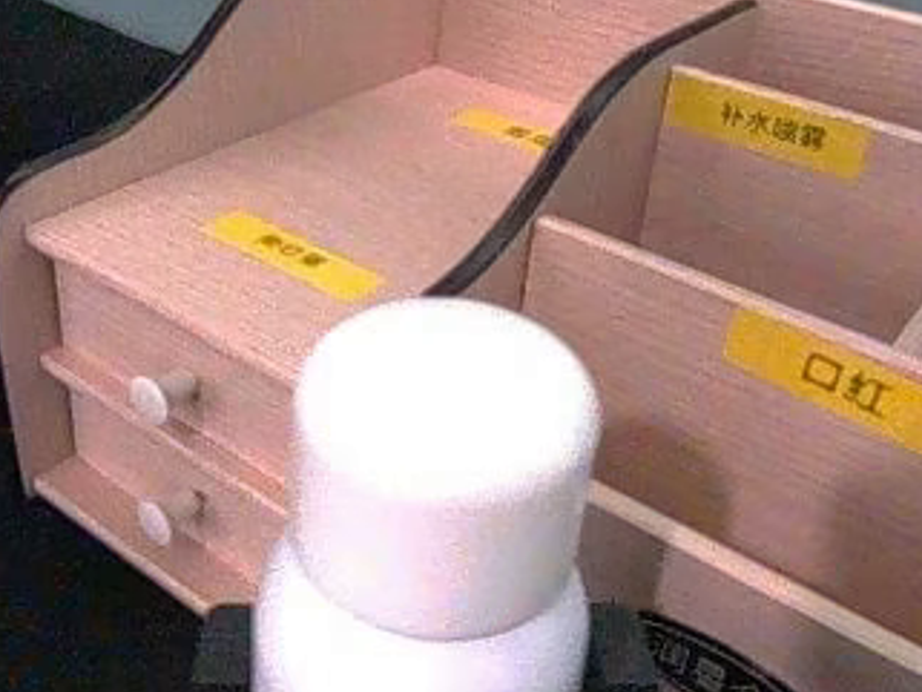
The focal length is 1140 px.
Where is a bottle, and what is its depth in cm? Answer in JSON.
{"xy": [423, 601], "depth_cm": 11.9}
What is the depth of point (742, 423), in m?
0.23
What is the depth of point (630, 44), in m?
0.34
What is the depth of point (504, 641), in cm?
12.5
